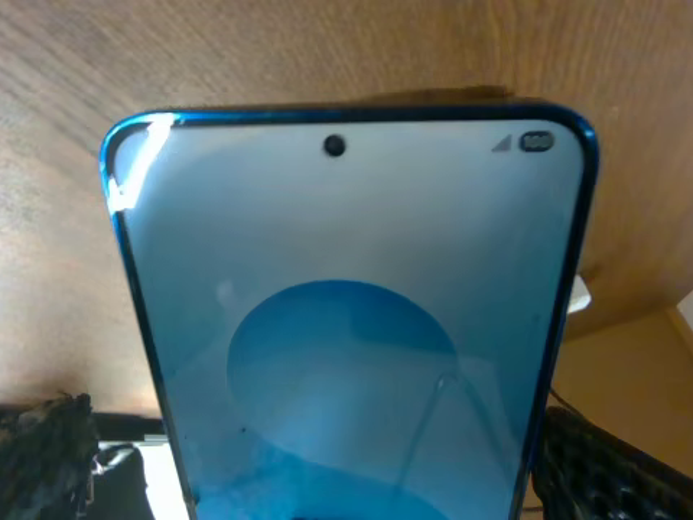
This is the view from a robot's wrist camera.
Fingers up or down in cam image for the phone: up
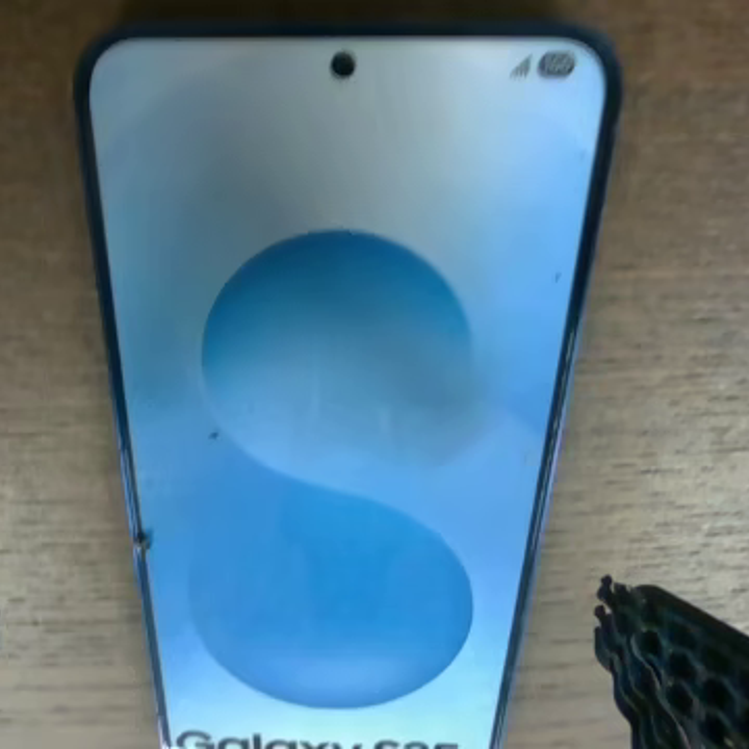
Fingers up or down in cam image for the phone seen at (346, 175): up
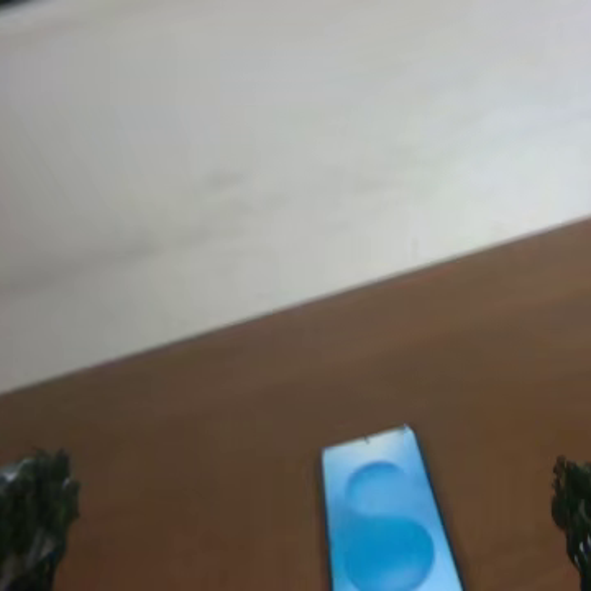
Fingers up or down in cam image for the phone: down
